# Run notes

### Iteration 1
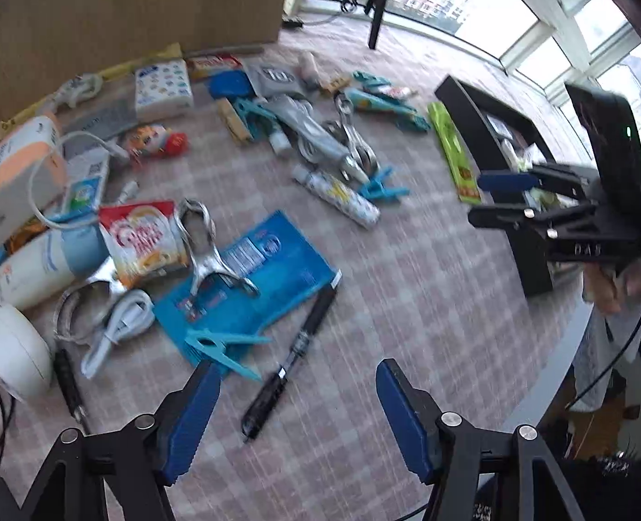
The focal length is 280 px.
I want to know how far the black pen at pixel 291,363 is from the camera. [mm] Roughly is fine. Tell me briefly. 180 millimetres or so.
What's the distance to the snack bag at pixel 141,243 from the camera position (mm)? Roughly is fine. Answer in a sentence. It's roughly 160 millimetres from the lens.
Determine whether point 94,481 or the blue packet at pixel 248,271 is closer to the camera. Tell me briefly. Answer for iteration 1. Point 94,481.

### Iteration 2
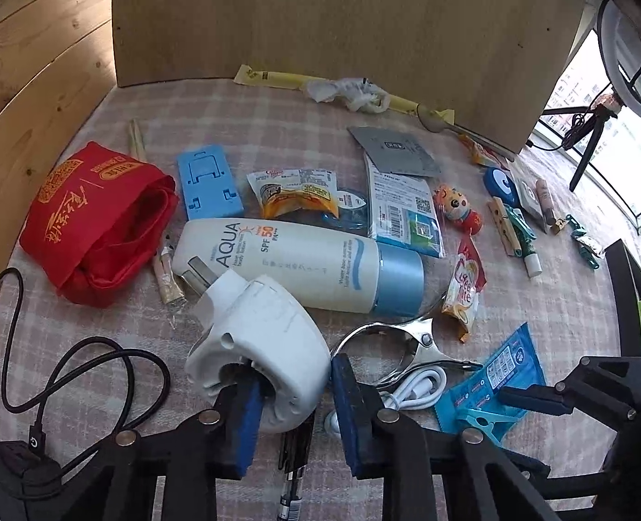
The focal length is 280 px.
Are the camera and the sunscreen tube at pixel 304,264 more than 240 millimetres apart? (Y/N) N
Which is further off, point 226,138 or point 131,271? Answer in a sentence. Point 226,138 is the farther one.
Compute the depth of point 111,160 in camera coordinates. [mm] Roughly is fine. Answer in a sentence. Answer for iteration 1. It's roughly 172 millimetres from the lens.
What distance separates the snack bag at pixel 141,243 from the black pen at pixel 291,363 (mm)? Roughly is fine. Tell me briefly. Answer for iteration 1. Somewhere around 129 millimetres.
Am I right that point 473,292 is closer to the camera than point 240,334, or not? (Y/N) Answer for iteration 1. N
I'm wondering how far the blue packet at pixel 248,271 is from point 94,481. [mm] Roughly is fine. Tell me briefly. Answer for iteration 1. Around 162 millimetres, point to point.
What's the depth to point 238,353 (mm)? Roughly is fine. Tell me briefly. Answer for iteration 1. About 173 millimetres.
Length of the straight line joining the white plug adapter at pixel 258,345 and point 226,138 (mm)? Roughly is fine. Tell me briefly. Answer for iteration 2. Close to 188 millimetres.
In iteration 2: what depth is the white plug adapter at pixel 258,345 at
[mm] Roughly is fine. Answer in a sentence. It's 94 millimetres away.
